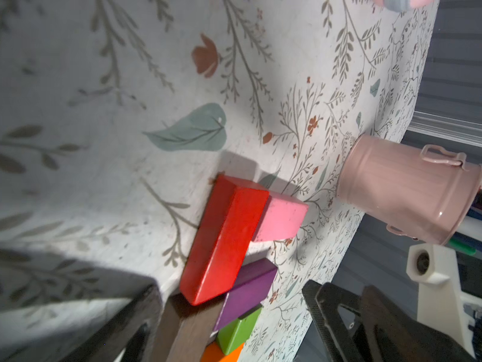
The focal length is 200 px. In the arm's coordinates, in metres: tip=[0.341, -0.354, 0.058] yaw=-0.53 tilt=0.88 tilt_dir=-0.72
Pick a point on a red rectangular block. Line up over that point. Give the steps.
Red rectangular block: pixel (237, 201)
Spot straight below the gripper: (229, 266)
Error right in the picture ≈ 0.009 m
Error up in the picture ≈ 0.036 m
Picture right, in the arm's axes = (cos(yaw), sin(yaw)) = (cos(-0.53), sin(-0.53)) = (0.863, -0.506)
Picture up, in the arm's axes = (-sin(yaw), cos(yaw)) = (0.506, 0.863)
Move = error right × picture right + error up × picture up = 0.009 × (0.863, -0.506) + 0.036 × (0.506, 0.863) = (0.026, 0.027) m
New position = tip + move = (0.341, -0.354) + (0.026, 0.027) = (0.367, -0.327) m
Distance to move = √(0.026² + 0.027²) = 0.037 m
Lined up before moving (within 0.02 m)? 0.037 ≥ 0.02, so no
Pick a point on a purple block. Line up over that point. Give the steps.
Purple block: pixel (249, 292)
Spot straight below the gripper: (229, 266)
Error right in the picture ≈ 0.012 m
Error up in the picture ≈ -0.043 m
Picture right, in the arm's axes = (cos(yaw), sin(yaw)) = (cos(-0.53), sin(-0.53)) = (0.863, -0.506)
Picture up, in the arm's axes = (-sin(yaw), cos(yaw)) = (0.506, 0.863)
Move = error right × picture right + error up × picture up = 0.012 × (0.863, -0.506) + (-0.043) × (0.506, 0.863) = (-0.011, -0.043) m
New position = tip + move = (0.341, -0.354) + (-0.011, -0.043) = (0.330, -0.397) m
Distance to move = √((-0.011)² + (-0.043)²) = 0.044 m
Lined up before moving (within 0.02 m)? 0.044 ≥ 0.02, so no
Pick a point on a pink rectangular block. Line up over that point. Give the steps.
Pink rectangular block: pixel (285, 210)
Spot straight below the gripper: (229, 266)
Error right in the picture ≈ 0.046 m
Error up in the picture ≈ 0.006 m
Picture right, in the arm's axes = (cos(yaw), sin(yaw)) = (cos(-0.53), sin(-0.53)) = (0.863, -0.506)
Picture up, in the arm's axes = (-sin(yaw), cos(yaw)) = (0.506, 0.863)
Move = error right × picture right + error up × picture up = 0.046 × (0.863, -0.506) + 0.006 × (0.506, 0.863) = (0.043, -0.018) m
New position = tip + move = (0.341, -0.354) + (0.043, -0.018) = (0.384, -0.372) m
Distance to move = √(0.043² + (-0.018)²) = 0.047 m
Lined up before moving (within 0.02 m)? 0.047 ≥ 0.02, so no
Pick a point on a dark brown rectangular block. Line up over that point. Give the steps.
Dark brown rectangular block: pixel (187, 322)
Spot straight below the gripper: (229, 266)
Error right in the picture ≈ -0.028 m
Error up in the picture ≈ -0.012 m
Picture right, in the arm's axes = (cos(yaw), sin(yaw)) = (cos(-0.53), sin(-0.53)) = (0.863, -0.506)
Picture up, in the arm's axes = (-sin(yaw), cos(yaw)) = (0.506, 0.863)
Move = error right × picture right + error up × picture up = -0.028 × (0.863, -0.506) + (-0.012) × (0.506, 0.863) = (-0.030, 0.004) m
New position = tip + move = (0.341, -0.354) + (-0.030, 0.004) = (0.311, -0.350) m
Distance to move = √((-0.030)² + 0.004²) = 0.030 m
Lined up before moving (within 0.02 m)? 0.030 ≥ 0.02, so no
